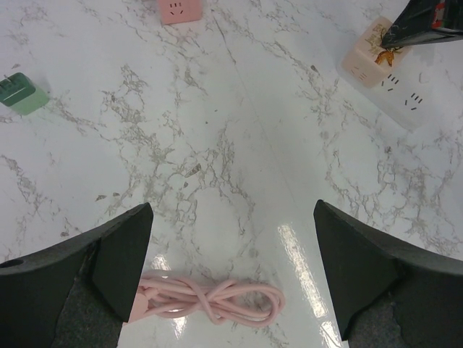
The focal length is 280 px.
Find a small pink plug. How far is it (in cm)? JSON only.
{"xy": [176, 11], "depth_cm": 40.2}
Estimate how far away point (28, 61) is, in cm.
40.0
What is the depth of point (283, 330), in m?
0.355
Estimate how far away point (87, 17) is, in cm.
42.0
